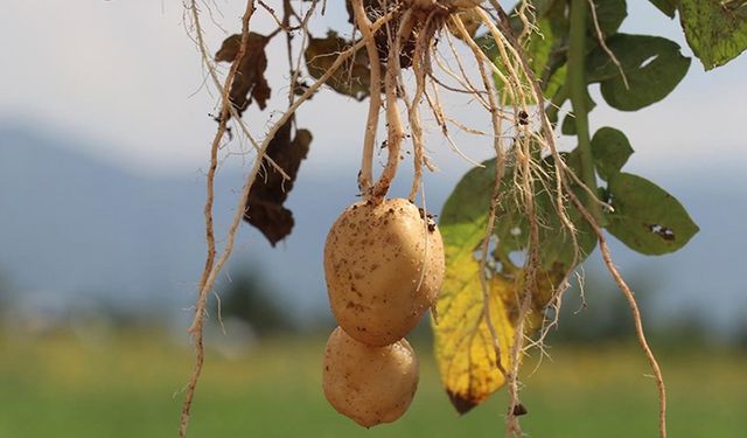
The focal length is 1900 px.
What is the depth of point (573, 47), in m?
0.85
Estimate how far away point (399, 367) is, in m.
0.74
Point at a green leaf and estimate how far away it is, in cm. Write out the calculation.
Position in the image: (501, 285)
Edges: (466, 411), (508, 168)
Apparent size = sqrt((508 - 466)**2 + (411 - 168)**2) = 247 px
True size ~ 11.4 cm
Depth = focal length * true size / apparent size = 1900 * 11.4 / 247 = 87.7 cm
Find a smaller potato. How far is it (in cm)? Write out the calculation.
Position in the image: (369, 379)
Edges: (325, 362), (413, 395)
Apparent size = sqrt((413 - 325)**2 + (395 - 362)**2) = 94 px
True size ~ 3.7 cm
Depth = focal length * true size / apparent size = 1900 * 3.7 / 94 = 74.8 cm
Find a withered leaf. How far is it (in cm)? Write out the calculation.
Position in the image: (277, 186)
Edges: (263, 234), (291, 119)
Apparent size = sqrt((291 - 263)**2 + (234 - 119)**2) = 118 px
True size ~ 5.3 cm
Depth = focal length * true size / apparent size = 1900 * 5.3 / 118 = 85.3 cm
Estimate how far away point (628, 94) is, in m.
0.88
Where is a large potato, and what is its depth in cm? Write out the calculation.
Position in the image: (382, 269)
Edges: (370, 345), (393, 199)
Apparent size = sqrt((393 - 370)**2 + (345 - 199)**2) = 148 px
True size ~ 5.6 cm
Depth = focal length * true size / apparent size = 1900 * 5.6 / 148 = 71.9 cm
